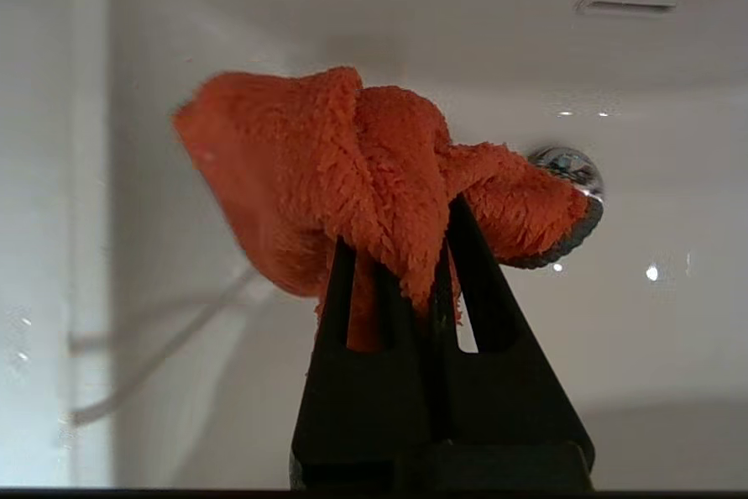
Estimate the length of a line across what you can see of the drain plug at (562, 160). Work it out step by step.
Physical size ≈ 5.7 cm
Opposite edges: (540, 148), (603, 184)
Apparent size = √((603 − 540)² + (184 − 148)²) = 73 px
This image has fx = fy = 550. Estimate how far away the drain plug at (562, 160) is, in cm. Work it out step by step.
Distance from the camera = focal length × physical size / apparent size = 550 × 5.7 / 73 = 42.9 cm
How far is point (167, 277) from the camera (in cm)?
28.5
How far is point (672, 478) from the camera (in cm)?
38.7
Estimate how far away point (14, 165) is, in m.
0.286
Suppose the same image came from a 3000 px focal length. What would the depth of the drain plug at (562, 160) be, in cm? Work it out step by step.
Distance from the camera = focal length × physical size / apparent size = 3000 × 5.7 / 73 = 234.2 cm
